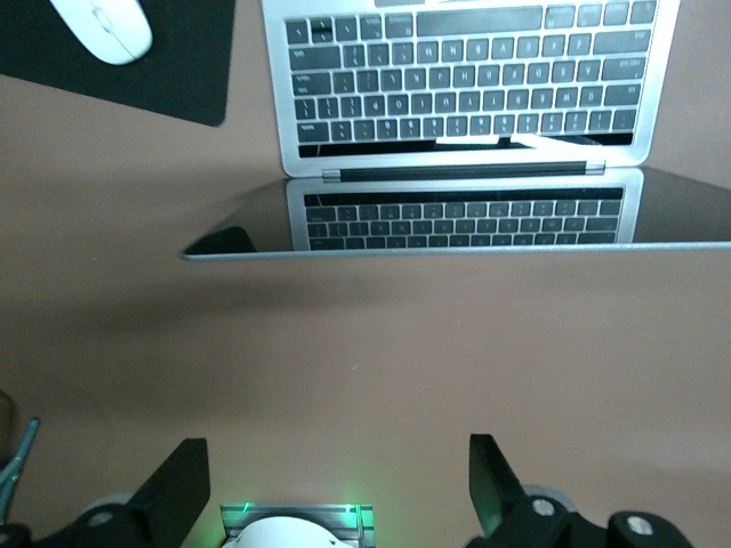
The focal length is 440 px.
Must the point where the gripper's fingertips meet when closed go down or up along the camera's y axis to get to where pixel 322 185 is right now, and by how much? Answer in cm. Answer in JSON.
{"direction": "up", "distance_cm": 14.0}

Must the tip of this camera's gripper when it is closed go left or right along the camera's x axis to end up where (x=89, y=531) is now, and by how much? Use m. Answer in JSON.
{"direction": "left", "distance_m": 0.053}

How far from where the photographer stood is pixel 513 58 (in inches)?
13.22

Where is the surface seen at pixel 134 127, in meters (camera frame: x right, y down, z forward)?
(-0.203, -0.131, 0.378)

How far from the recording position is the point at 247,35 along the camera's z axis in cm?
34.5

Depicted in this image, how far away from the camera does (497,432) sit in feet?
1.617

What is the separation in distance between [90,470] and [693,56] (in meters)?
0.761

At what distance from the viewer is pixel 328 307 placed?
440mm

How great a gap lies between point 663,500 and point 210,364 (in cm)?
55.0

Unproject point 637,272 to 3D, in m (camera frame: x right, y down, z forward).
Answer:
(0.249, -0.006, 0.407)

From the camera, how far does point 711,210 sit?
0.798 ft

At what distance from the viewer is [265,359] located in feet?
1.542

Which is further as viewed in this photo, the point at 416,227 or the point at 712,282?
the point at 712,282

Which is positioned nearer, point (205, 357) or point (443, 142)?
point (443, 142)

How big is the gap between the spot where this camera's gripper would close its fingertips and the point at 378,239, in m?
0.125

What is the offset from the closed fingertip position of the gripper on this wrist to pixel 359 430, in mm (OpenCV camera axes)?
(-1, 111, 339)

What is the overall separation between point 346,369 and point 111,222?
271mm

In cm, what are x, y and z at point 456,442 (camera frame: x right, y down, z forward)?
(9.9, 18.6, 50.2)

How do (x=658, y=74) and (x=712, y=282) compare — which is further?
(x=712, y=282)

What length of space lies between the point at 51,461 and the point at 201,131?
472mm

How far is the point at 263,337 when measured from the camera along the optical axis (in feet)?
1.506

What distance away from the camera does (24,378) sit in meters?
0.499

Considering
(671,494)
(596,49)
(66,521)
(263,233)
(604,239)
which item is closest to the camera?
(604,239)

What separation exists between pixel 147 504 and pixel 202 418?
43.0cm

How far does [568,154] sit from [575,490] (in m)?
0.398

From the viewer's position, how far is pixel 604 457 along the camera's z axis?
50.0 centimetres

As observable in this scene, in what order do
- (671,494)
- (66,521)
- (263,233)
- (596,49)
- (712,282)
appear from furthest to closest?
(66,521) > (671,494) > (712,282) > (596,49) > (263,233)
